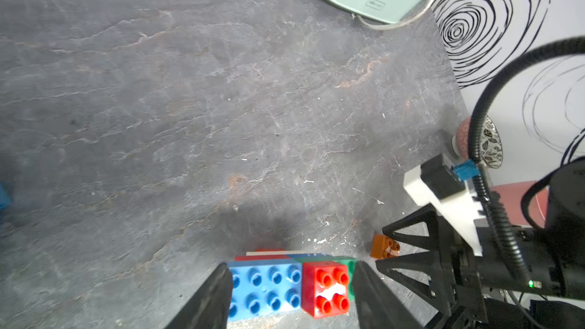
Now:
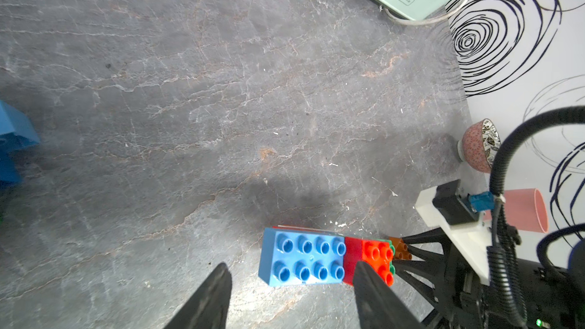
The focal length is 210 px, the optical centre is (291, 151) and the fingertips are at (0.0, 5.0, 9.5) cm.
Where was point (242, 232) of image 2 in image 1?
[213, 261]
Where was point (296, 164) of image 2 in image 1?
[268, 187]
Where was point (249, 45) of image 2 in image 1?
[212, 78]
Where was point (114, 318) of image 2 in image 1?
out of view
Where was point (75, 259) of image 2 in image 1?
[48, 306]
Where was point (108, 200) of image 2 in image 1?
[78, 247]
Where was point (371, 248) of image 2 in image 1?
[323, 275]
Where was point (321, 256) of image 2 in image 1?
[275, 286]
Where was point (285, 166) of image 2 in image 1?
[256, 191]
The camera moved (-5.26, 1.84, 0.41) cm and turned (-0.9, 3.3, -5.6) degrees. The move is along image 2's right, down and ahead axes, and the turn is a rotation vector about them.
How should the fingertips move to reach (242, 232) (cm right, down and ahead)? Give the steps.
In image 1: (213, 261)
Lens distortion: small
Corrected for the turn = (213, 261) rotated by (0.9, -3.3, 5.6) degrees = (189, 251)
Parallax in x = 189 - 242 = -53 px
Pixels from centre = 189 - 291 = -102 px
Depth = (focal length * move right - pixels from centre * move ahead) / parallax = (210 * (-5.26) - (-102) * 0.41) / (-53) = (-1104.6 - (-41.82)) / (-53) = -1062.78 / (-53) = 20.1 cm
Right of the camera: about -4.6 cm
Down from the camera: about 7.2 cm
Offset = (right, down, depth) - fingertips = (-4.6, 7.2, 20.1) - (0.0, 5.0, 9.5) = (-4.6, 2.2, 10.6) cm
Between the fingers? no
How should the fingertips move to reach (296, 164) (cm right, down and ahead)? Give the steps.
In image 1: (268, 187)
Lens distortion: small
Corrected for the turn = (268, 187) rotated by (0.9, -3.3, 5.6) degrees = (252, 181)
Parallax in x = 252 - 296 = -44 px
Pixels from centre = 252 - 291 = -39 px
Depth = (focal length * move right - pixels from centre * move ahead) / parallax = (210 * (-5.26) - (-39) * 0.41) / (-44) = (-1104.6 - (-15.99)) / (-44) = -1088.61 / (-44) = 24.7 cm
Right of the camera = (x - centre x) * depth / focal length = (296 - 291) * 24.7 / 210 = 0.6 cm
Down from the camera = (y - centre y) * depth / focal length = (164 - 151) * 24.7 / 210 = 1.5 cm
Offset = (right, down, depth) - fingertips = (0.6, 1.5, 24.7) - (0.0, 5.0, 9.5) = (0.6, -3.5, 15.2) cm
Between the fingers? no
